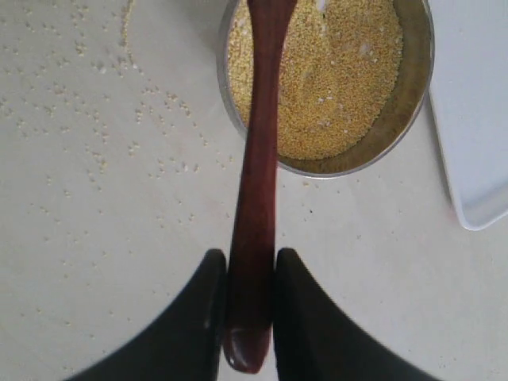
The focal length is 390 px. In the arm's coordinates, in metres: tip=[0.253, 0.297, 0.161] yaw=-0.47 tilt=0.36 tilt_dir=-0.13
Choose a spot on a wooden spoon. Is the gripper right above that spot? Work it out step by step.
Wooden spoon: pixel (255, 198)
Where the gripper would land: (250, 277)
Offset right in the picture ≈ -0.001 m
Offset up in the picture ≈ 0.026 m
Picture right, in the arm's axes = (cos(yaw), sin(yaw)) = (cos(-0.47), sin(-0.47)) = (0.892, -0.453)
Picture up, in the arm's axes = (-sin(yaw), cos(yaw)) = (0.453, 0.892)
Move = offset right × picture right + offset up × picture up = -0.001 × (0.892, -0.453) + 0.026 × (0.453, 0.892) = (0.011, 0.024) m
Goal = tip + move = (0.253, 0.297) + (0.011, 0.024) = (0.264, 0.321) m
Distance to move = √(0.011² + 0.024²) = 0.026 m
Lined up (within 0.02 m)? 0.026 ≥ 0.02, so no
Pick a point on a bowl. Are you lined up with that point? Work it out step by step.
Bowl: pixel (414, 98)
Where the gripper would land: (250, 277)
Offset right in the picture ≈ 0.150 m
Offset up in the picture ≈ 0.048 m
Picture right, in the arm's axes = (cos(yaw), sin(yaw)) = (cos(-0.47), sin(-0.47)) = (0.892, -0.453)
Picture up, in the arm's axes = (-sin(yaw), cos(yaw)) = (0.453, 0.892)
Move = offset right × picture right + offset up × picture up = 0.150 × (0.892, -0.453) + 0.048 × (0.453, 0.892) = (0.156, -0.025) m
Goal = tip + move = (0.253, 0.297) + (0.156, -0.025) = (0.409, 0.272) m
Distance to move = √(0.156² + (-0.025)²) = 0.158 m
Lined up (within 0.02 m)? 0.158 ≥ 0.02, so no
